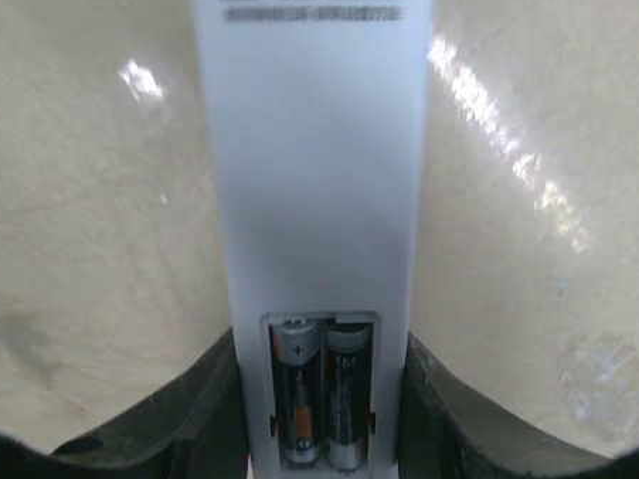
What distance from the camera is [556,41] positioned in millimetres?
126

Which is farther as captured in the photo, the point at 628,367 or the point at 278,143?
the point at 628,367

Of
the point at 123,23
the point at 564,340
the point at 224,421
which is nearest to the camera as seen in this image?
the point at 224,421

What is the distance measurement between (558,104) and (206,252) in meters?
0.09

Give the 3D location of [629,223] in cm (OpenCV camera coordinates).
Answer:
(7.8, -0.4, 13.8)

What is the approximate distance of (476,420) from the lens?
8.2 cm

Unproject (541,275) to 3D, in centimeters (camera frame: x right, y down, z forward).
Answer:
(5.8, 0.9, 14.3)

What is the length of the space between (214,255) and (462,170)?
0.07 m

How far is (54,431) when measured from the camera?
16.3cm

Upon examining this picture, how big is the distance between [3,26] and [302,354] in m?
0.10

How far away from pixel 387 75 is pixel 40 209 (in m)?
0.10

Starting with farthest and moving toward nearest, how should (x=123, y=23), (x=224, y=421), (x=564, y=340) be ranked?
(x=564, y=340), (x=123, y=23), (x=224, y=421)

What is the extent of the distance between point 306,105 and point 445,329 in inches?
3.32

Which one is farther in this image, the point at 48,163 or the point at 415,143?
the point at 48,163

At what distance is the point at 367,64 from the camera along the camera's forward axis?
0.276ft

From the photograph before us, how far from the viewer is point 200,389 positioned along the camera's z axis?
0.10 meters

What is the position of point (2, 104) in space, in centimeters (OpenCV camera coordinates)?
(-7.5, -3.2, 13.4)

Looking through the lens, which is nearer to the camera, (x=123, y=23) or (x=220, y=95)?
(x=220, y=95)

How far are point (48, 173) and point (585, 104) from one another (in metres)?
0.13

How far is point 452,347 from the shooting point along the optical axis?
5.92 inches

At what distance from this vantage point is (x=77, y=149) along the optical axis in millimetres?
137

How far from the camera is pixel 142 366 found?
15.5 cm

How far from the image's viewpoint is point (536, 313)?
14.7 centimetres
